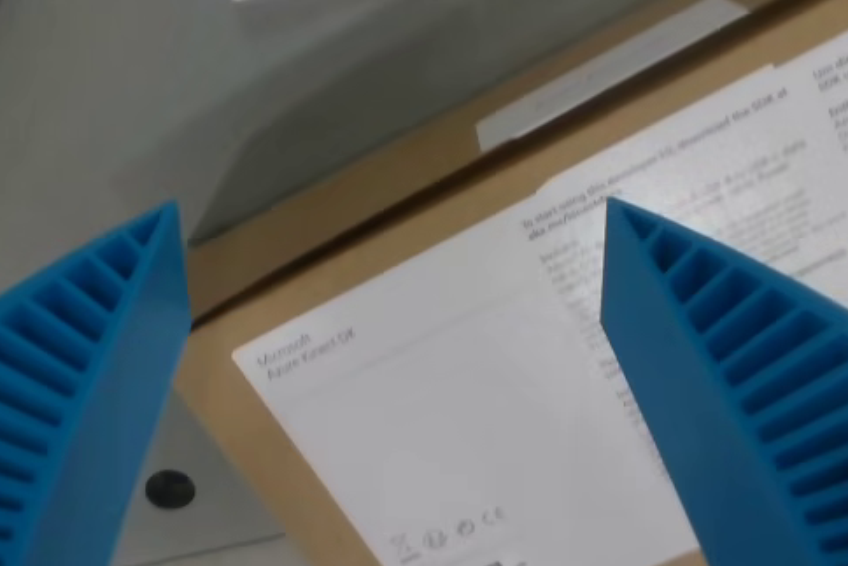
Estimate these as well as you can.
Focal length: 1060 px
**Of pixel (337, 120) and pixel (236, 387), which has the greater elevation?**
Pixel (236, 387) is higher.

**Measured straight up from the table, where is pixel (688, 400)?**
It's 0.211 m up.

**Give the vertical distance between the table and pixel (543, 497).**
Its height is 0.063 m.

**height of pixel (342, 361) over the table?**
It's 0.062 m up.

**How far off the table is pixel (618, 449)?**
It's 0.062 m up.

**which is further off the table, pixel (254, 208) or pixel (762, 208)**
It's pixel (762, 208).

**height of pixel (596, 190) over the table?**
It's 0.061 m up.

